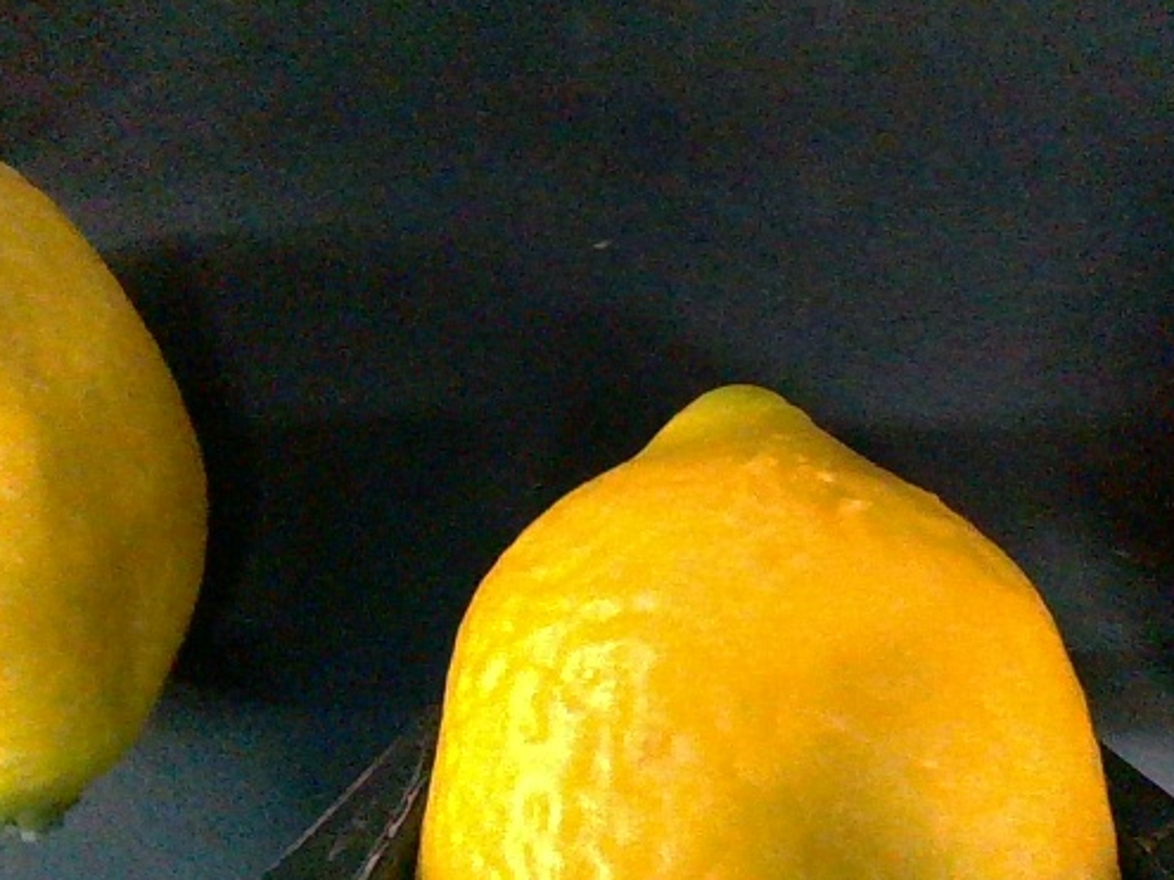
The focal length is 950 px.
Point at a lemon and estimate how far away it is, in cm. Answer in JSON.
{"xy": [769, 826], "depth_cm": 6.4}
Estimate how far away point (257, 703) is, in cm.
14.8
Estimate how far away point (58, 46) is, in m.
0.159
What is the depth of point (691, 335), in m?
0.148
